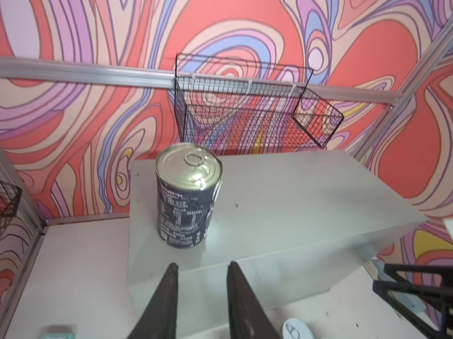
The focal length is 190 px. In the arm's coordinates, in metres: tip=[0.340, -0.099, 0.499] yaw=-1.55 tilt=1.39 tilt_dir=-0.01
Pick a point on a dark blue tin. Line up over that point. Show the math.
Dark blue tin: at (184, 205)
Spot straight below the gripper: below the picture
Gap right in the picture ≈ -0.008 m
Gap up in the picture ≈ 0.089 m
Picture right, in the arm's axes = (cos(yaw), sin(yaw)) = (cos(-1.55), sin(-1.55)) = (0.021, -1.000)
Picture up, in the arm's axes = (-sin(yaw), cos(yaw)) = (1.000, 0.021)
Move = gap right × picture right + gap up × picture up = -0.008 × (0.021, -1.000) + 0.089 × (1.000, 0.021) = (0.089, 0.010) m
Goal = tip + move = (0.340, -0.099) + (0.089, 0.010) = (0.429, -0.089) m
Distance to move = √(0.089² + 0.010²) = 0.090 m
Lined up already (within 0.02 m)? 0.090 ≥ 0.02, so no
